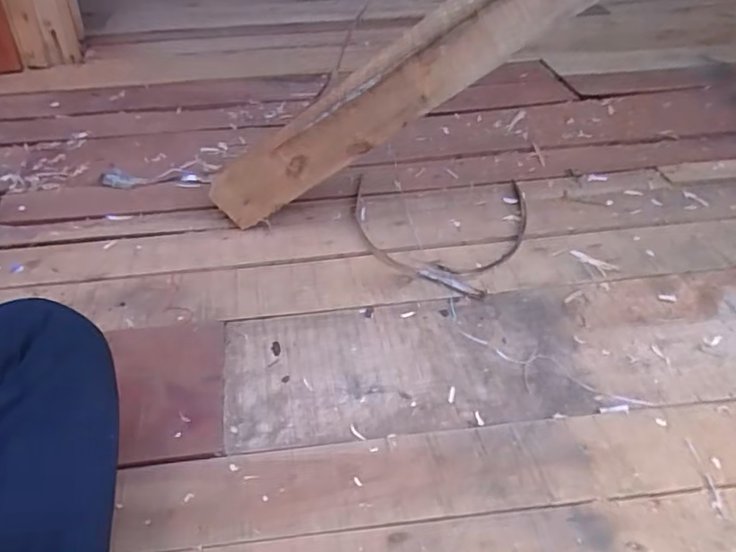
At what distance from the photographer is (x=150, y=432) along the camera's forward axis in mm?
618

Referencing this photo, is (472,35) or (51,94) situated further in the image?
(51,94)

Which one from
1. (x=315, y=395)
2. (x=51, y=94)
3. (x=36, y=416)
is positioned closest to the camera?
(x=36, y=416)

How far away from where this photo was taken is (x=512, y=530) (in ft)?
1.83

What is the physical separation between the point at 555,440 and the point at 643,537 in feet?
0.36

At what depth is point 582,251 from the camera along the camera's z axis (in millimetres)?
875

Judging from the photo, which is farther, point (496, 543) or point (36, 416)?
point (496, 543)

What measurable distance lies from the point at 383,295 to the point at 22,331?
465 mm

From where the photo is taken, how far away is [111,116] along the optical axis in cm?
119.7

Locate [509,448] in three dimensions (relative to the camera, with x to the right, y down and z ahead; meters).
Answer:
(0.141, 0.175, 0.624)

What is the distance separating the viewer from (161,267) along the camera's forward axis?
83.3cm

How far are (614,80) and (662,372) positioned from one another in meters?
0.88

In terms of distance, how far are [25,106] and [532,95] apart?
110.4 centimetres

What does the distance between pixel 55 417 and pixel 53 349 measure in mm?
55

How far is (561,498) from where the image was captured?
0.58m

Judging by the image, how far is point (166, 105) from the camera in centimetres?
122.7

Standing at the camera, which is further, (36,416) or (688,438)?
(688,438)

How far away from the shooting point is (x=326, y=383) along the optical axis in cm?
68.6

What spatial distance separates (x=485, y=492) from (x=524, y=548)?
0.06 m

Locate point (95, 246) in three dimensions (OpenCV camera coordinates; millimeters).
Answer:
(-425, -45, 869)

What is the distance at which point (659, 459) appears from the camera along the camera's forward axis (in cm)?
61.9

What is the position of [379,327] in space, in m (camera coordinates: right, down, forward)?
(0.012, 0.065, 0.759)

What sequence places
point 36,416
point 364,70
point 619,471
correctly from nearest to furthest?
point 36,416 < point 619,471 < point 364,70
